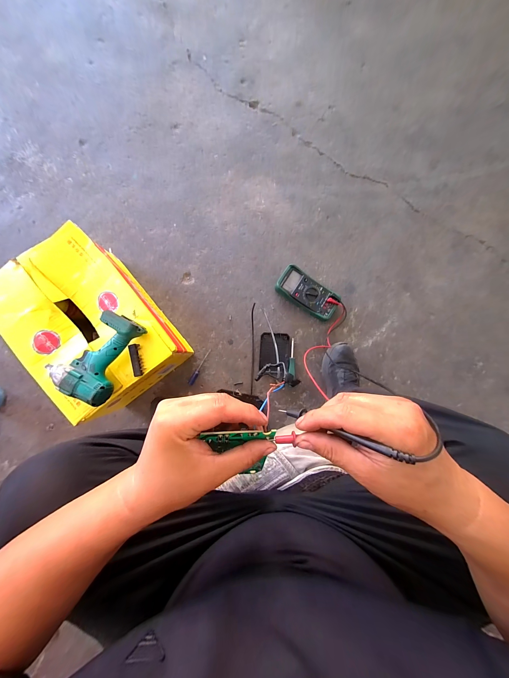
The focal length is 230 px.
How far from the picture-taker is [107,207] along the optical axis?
2.518 ft

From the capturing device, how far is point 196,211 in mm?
773

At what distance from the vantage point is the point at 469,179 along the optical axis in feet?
2.632

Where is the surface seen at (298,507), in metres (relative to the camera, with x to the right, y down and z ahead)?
(0.064, 0.247, 0.337)

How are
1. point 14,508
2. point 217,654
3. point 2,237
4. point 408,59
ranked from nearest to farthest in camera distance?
point 217,654 < point 14,508 < point 2,237 < point 408,59

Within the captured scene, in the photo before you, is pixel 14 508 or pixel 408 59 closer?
pixel 14 508

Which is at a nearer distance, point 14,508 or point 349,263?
point 14,508

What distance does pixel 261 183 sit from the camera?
78.8 cm

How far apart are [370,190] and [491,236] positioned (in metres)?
0.445

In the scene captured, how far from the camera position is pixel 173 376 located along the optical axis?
728 mm

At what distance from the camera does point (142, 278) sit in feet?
2.443

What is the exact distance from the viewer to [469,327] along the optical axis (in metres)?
0.762

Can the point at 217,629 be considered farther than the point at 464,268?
No

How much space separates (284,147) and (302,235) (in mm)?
319

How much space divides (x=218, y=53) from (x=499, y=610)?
1446 millimetres

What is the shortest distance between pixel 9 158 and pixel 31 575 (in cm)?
115.3

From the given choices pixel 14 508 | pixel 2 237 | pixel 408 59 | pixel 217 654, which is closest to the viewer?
pixel 217 654

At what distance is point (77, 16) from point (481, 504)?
1.615 m

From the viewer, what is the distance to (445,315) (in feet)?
2.480

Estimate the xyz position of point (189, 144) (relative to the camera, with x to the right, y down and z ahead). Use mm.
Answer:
(-224, -670, 791)

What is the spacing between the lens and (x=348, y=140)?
81.1 centimetres

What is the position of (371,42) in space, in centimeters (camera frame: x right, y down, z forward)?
(43.5, -110.2, 85.4)

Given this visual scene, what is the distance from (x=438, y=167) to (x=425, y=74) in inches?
14.63
